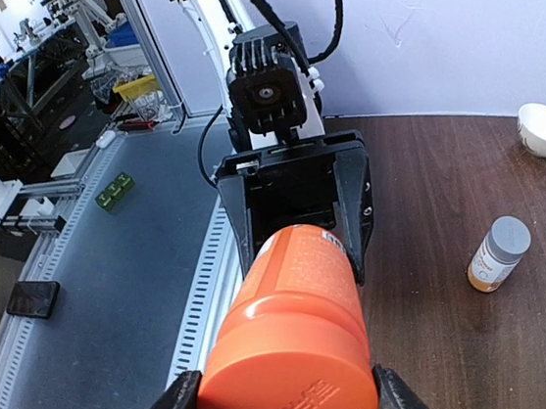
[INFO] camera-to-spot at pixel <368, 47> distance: 59 centimetres.
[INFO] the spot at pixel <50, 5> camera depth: 291 centimetres.
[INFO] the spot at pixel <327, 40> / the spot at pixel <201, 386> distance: 65 centimetres.
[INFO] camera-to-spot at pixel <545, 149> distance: 45 centimetres.
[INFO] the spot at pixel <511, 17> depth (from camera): 46 centimetres.
